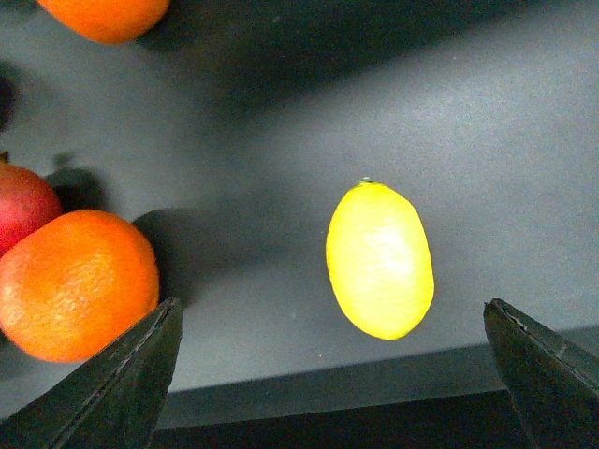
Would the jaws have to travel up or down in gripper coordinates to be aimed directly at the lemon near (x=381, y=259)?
down

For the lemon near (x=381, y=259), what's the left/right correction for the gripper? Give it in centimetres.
right by 3.1 cm

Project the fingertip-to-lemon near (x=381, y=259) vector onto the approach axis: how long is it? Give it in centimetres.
~7.1 cm

